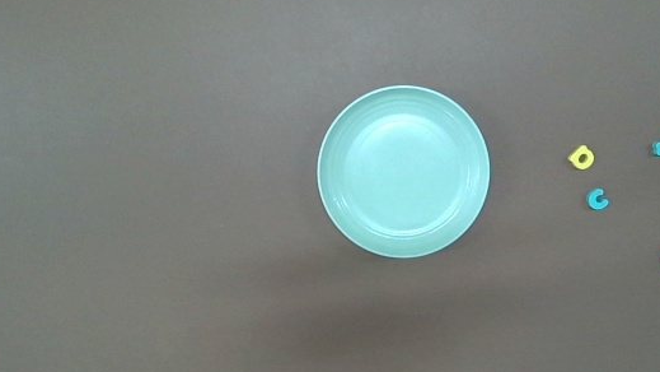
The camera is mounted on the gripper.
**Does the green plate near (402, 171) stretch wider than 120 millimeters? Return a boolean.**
True

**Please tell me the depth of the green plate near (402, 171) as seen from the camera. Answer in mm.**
Around 583 millimeters.

